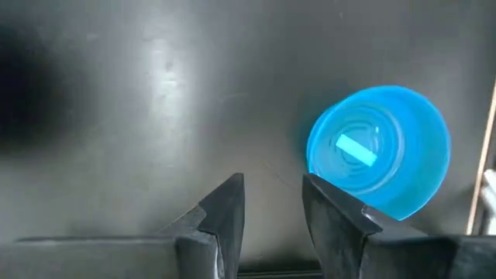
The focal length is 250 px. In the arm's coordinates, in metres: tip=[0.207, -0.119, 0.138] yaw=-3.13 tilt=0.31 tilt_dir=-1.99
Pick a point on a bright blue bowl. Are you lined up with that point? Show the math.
Bright blue bowl: at (380, 142)
Going straight down, the gripper lands at: (241, 151)
Offset right in the picture ≈ 0.134 m
Offset up in the picture ≈ 0.008 m
Picture right, in the arm's axes = (cos(yaw), sin(yaw)) = (cos(-3.13), sin(-3.13)) = (-1.000, -0.012)
Picture up, in the arm's axes = (-sin(yaw), cos(yaw)) = (0.012, -1.000)
Move = offset right * picture right + offset up * picture up = 0.134 * (-1.000, -0.012) + 0.008 * (0.012, -1.000) = (-0.134, -0.010) m
New position = tip + move = (0.207, -0.119) + (-0.134, -0.010) = (0.073, -0.129) m
Distance to move = sqrt((-0.134)^2 + (-0.010)^2) = 0.134 m
Lined up (within 0.02 m)? 0.134 >= 0.02, so no
